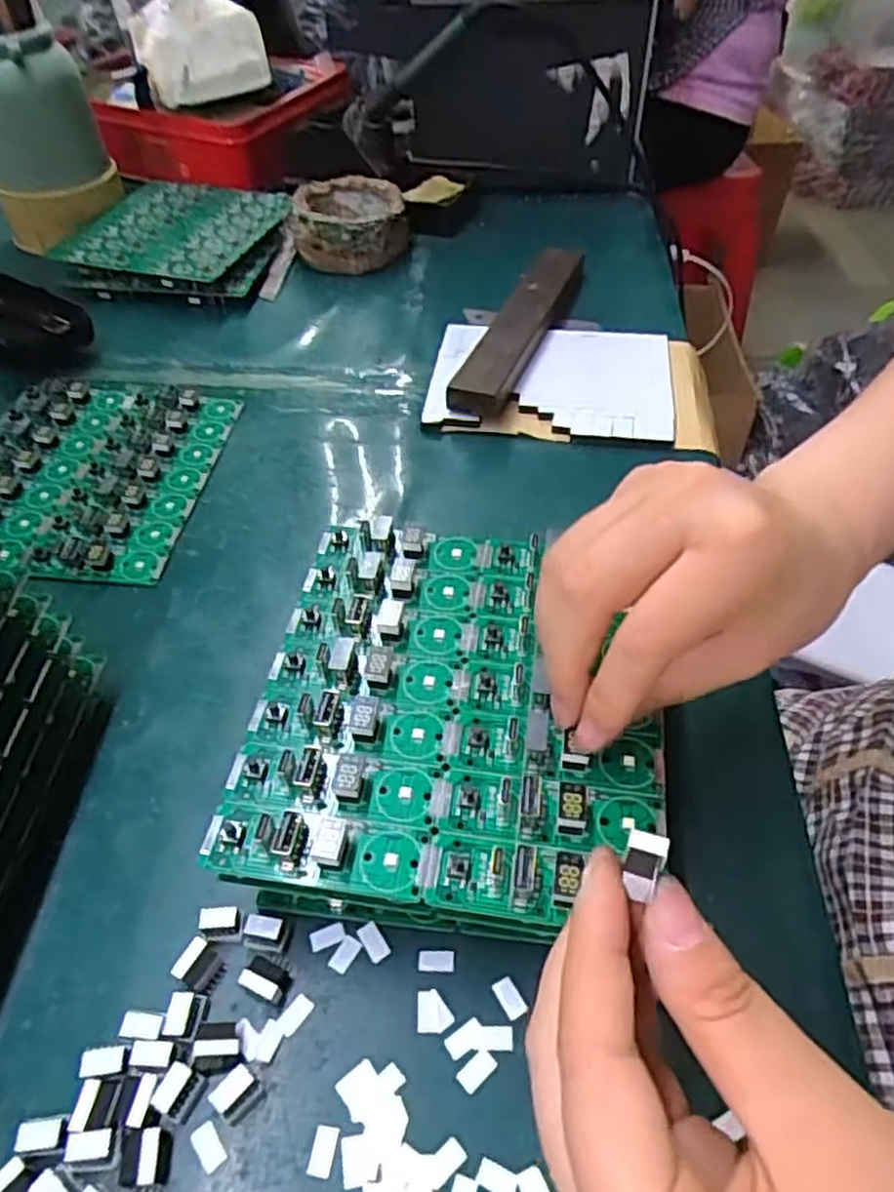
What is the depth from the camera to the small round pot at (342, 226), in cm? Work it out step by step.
Edges: (289, 226), (409, 226)
Actual size parallel to the image plane ~ 9.3 cm
Size in pixels = 409 - 289 = 120 px
Focal length ~ 750 px
Distance = focal length * actual size / size in pixels = 750 * 9.3 / 120 = 58.1 cm
